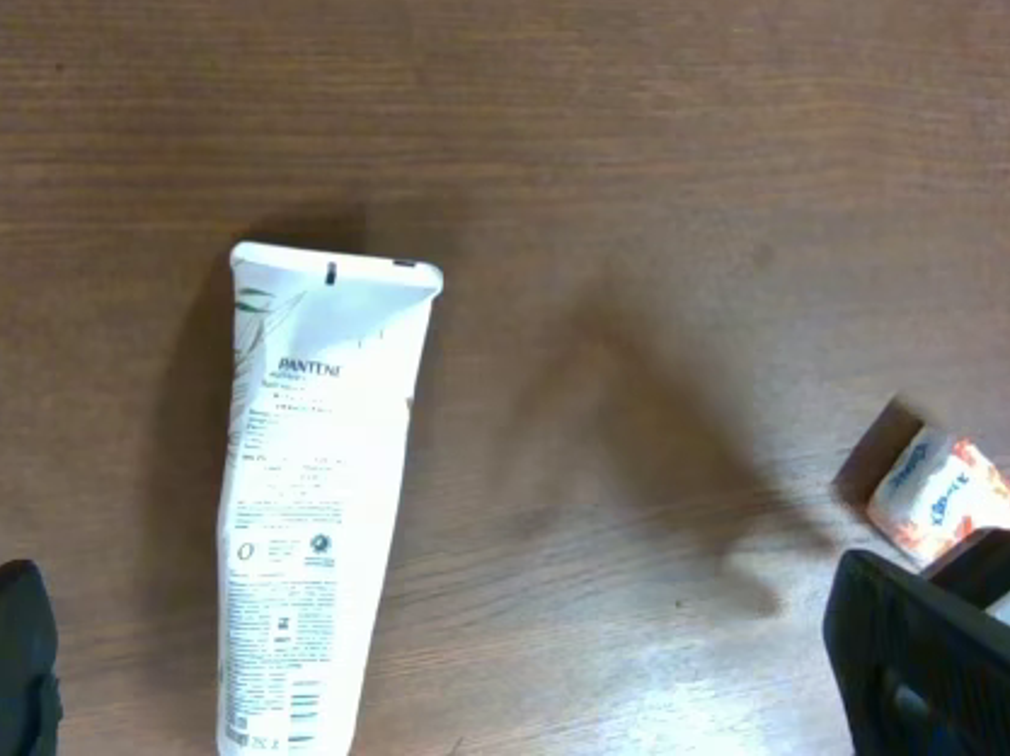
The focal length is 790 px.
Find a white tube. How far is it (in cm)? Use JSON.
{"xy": [333, 308], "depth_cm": 26.8}
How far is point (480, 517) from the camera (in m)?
0.327
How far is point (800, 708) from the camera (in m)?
0.391
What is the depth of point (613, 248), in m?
0.321
